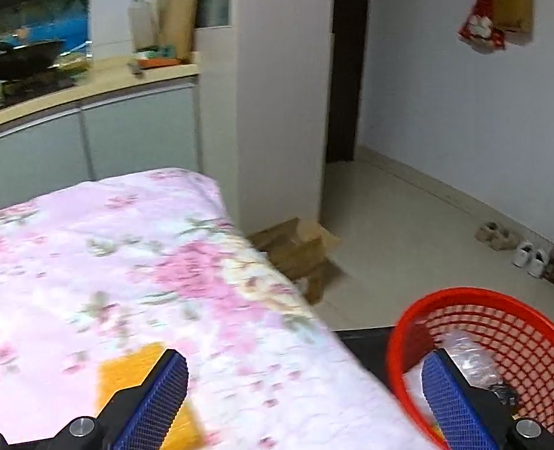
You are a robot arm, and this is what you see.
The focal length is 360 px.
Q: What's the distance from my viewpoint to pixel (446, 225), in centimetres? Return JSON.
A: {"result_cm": 172.8}
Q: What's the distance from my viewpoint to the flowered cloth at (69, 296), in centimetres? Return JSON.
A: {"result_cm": 27.9}
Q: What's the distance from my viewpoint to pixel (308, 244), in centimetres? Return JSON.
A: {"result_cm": 113.1}
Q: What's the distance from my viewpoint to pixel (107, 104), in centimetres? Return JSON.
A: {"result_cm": 95.6}
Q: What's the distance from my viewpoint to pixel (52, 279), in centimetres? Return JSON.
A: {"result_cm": 29.8}
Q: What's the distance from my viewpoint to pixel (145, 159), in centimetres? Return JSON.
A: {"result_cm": 110.9}
